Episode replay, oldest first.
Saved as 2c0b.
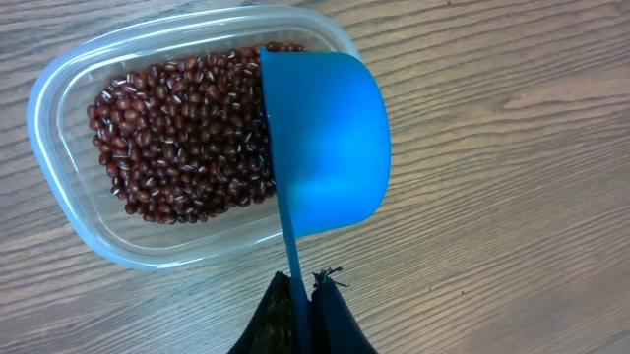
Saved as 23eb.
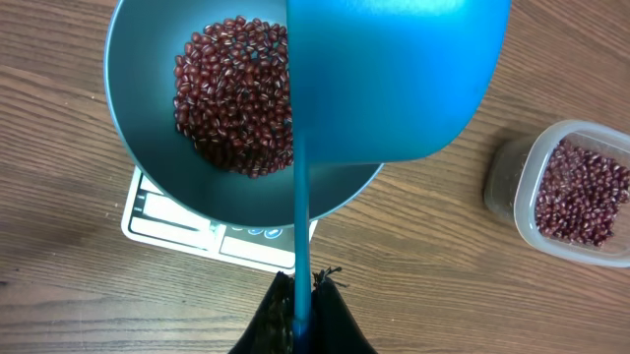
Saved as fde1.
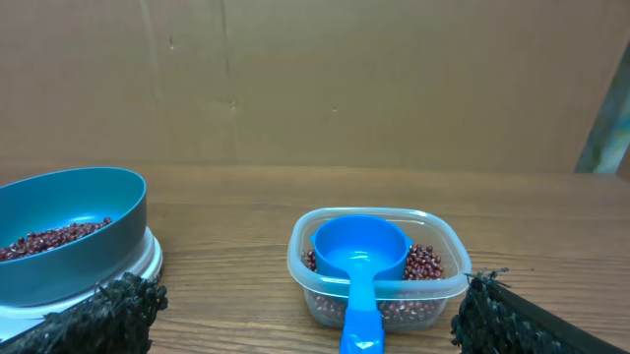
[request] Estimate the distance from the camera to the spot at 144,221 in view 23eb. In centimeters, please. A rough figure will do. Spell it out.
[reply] Twenty-five centimetres
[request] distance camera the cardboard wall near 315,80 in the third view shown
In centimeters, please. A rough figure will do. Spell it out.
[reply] Fifty-eight centimetres
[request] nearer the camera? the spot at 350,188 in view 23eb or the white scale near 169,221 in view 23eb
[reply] The spot at 350,188 in view 23eb
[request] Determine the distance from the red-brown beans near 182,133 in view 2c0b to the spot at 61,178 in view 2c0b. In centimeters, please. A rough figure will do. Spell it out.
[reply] Six centimetres
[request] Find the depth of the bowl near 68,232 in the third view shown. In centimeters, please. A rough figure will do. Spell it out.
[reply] Thirty-five centimetres
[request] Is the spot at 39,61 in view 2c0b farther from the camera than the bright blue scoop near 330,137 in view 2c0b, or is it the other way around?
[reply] The spot at 39,61 in view 2c0b
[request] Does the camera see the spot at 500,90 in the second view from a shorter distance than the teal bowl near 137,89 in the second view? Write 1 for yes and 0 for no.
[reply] 0
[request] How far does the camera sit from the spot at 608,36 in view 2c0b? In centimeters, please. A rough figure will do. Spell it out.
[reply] Thirty-one centimetres
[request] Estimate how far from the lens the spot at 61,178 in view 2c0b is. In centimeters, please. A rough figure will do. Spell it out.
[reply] Fourteen centimetres
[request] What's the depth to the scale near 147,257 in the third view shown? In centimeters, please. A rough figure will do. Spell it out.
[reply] Thirty-four centimetres
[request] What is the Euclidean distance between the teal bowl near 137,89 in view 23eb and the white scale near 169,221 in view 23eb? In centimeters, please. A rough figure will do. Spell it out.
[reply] Twelve centimetres
